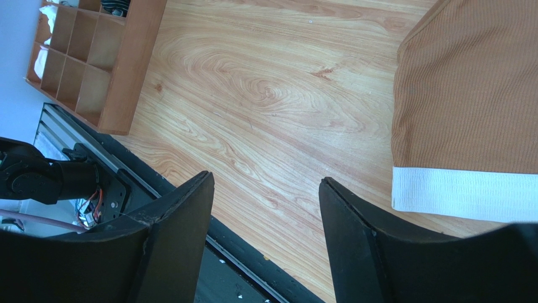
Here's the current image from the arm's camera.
### Should the hand be moved left or right to match up with the fabric located at (465,119)?
Right

### How far from the camera would you say the fabric located at (465,119) is in centimetres? Round it. Don't use digits.
Twenty centimetres

